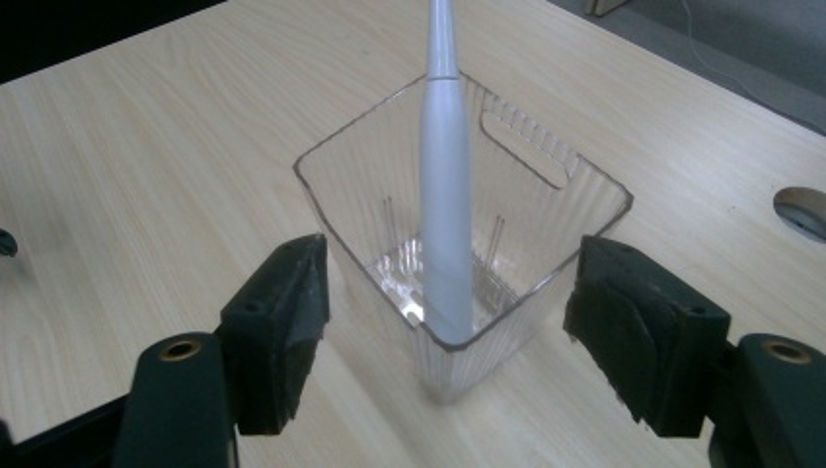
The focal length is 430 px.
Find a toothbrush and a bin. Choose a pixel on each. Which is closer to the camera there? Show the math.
Toothbrush: at (447, 195), depth ≈ 18.8 cm
Bin: at (544, 254), depth ≈ 21.6 cm
Comparison: 18.8 < 21.6
Closer: toothbrush
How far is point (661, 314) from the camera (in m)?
0.07
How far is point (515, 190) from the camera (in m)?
0.21
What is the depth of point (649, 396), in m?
0.07
